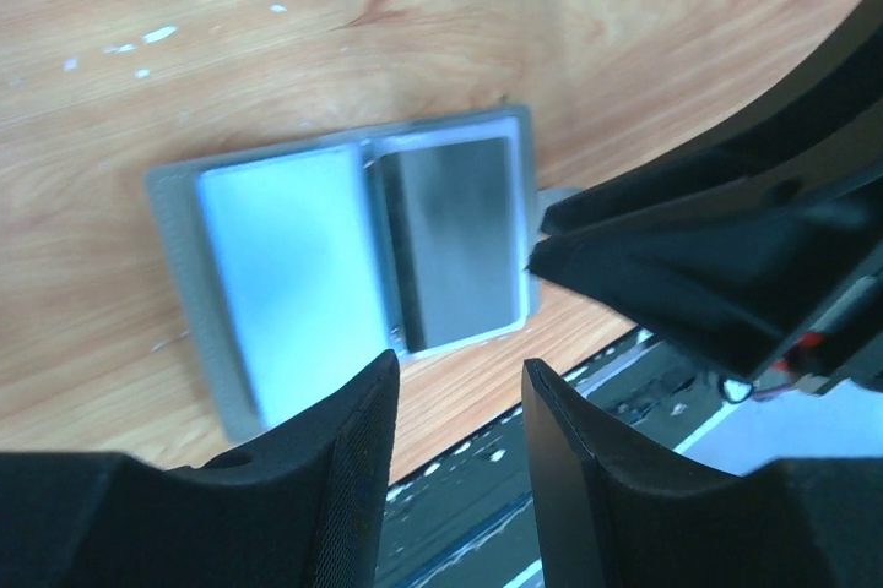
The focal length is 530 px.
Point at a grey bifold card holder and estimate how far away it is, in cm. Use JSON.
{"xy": [351, 235], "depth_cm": 20.4}
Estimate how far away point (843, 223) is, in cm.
13.3
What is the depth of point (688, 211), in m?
0.151
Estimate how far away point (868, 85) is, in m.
0.138
